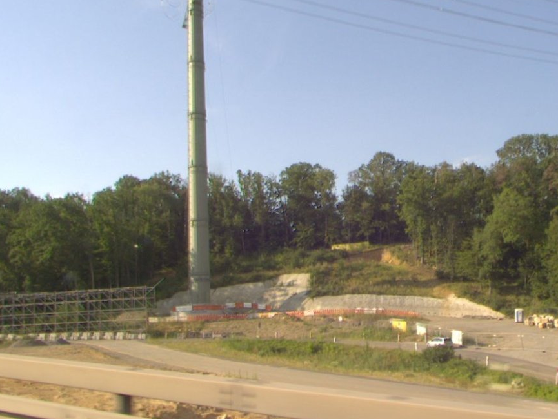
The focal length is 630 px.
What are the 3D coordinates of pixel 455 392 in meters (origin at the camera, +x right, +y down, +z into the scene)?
(13.37, 13.34, 46.03)

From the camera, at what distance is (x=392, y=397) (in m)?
44.9

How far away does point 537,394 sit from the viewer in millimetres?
45648

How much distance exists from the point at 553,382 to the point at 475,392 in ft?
23.9

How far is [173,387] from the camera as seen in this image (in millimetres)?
45921

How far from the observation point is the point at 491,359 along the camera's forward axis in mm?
66642

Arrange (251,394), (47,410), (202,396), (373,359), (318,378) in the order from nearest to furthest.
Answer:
(47,410)
(202,396)
(251,394)
(318,378)
(373,359)

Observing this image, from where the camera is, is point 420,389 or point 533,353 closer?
point 420,389

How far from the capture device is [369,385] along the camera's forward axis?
50582 millimetres

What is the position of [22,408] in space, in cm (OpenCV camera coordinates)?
(-1547, 1175, 3996)

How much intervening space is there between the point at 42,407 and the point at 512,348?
55.6 meters

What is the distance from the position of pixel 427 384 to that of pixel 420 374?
38.8ft

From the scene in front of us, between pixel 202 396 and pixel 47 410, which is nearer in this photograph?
pixel 47 410

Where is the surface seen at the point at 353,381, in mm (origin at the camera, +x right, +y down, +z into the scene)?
(6430, 14209, 53153)

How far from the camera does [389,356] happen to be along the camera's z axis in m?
76.4

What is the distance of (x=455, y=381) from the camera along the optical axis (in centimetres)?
5657

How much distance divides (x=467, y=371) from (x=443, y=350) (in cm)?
859

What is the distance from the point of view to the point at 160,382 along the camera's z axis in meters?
51.3

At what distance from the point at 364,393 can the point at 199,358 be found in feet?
105

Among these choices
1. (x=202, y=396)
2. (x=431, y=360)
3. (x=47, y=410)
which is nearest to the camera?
(x=47, y=410)

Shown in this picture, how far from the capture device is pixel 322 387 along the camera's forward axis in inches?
1981

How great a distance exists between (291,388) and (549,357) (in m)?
32.0

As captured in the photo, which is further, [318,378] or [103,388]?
[318,378]
